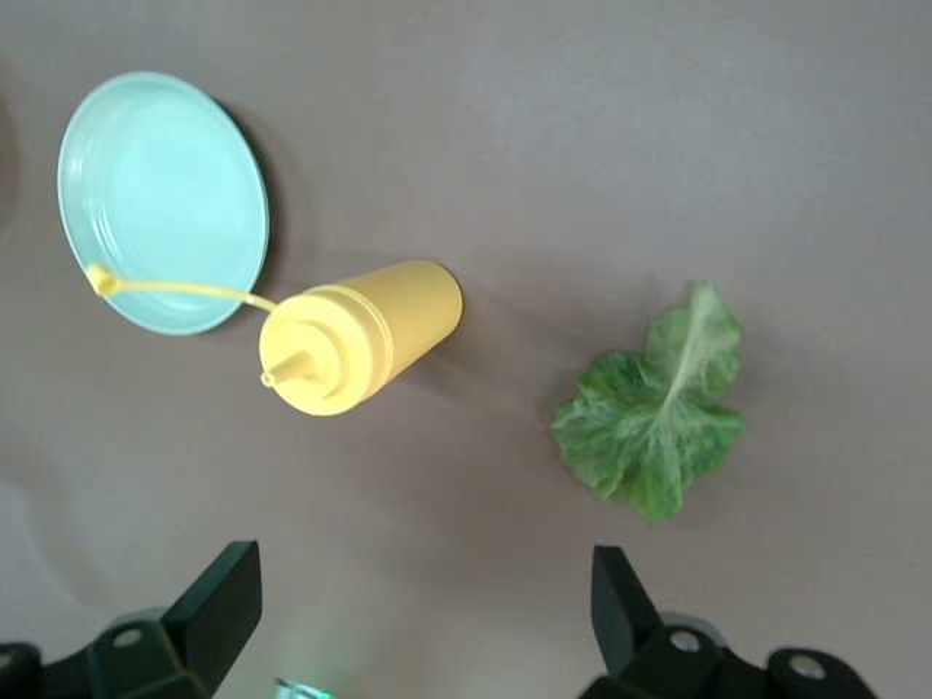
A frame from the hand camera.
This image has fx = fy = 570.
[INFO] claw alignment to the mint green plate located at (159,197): Left 243 mm; up 152 mm
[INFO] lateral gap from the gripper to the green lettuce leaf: Right 139 mm
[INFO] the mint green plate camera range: 463 mm
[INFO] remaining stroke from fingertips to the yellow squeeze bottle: 108 mm
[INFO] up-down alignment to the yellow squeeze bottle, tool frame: Up 54 mm
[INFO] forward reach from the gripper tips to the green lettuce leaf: 217 mm
